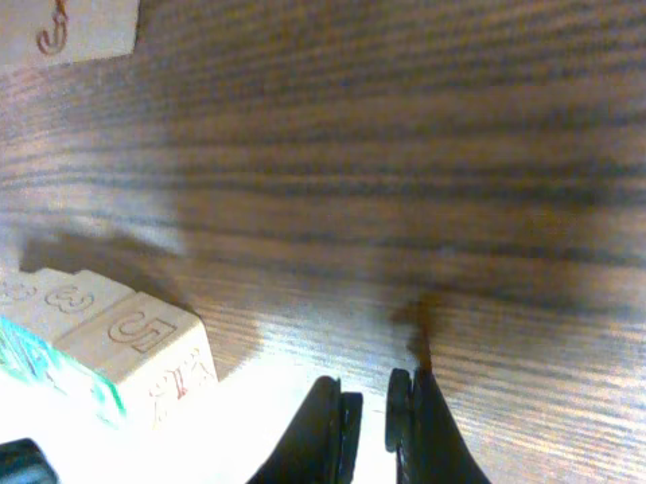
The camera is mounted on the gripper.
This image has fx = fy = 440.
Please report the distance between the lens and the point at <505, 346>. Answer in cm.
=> 8.1 centimetres
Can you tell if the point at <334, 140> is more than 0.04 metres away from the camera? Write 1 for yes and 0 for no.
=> 1
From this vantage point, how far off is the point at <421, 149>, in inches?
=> 2.9 inches
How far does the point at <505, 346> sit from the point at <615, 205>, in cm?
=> 3.3 centimetres
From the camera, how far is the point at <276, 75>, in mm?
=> 82 millimetres
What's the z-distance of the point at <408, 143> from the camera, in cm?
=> 7.4 centimetres
